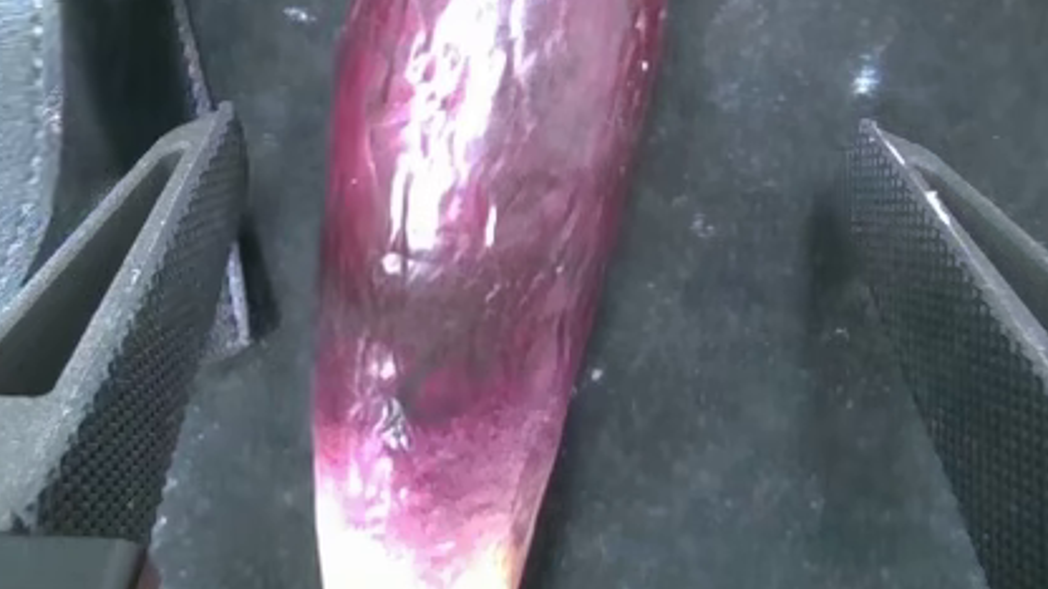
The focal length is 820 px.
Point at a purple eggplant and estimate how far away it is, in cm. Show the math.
Position in the image: (474, 177)
Edge pixels: (328, 176), (614, 237)
Size in pixels = √((614 − 328)² + (237 − 176)²) = 292 px
True size ≈ 4.1 cm
Distance from the camera = focal length × true size ÷ size in pixels = 820 × 4.1 ÷ 292 = 11.5 cm
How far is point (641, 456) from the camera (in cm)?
14.7
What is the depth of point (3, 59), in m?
0.104
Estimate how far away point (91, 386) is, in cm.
8.0
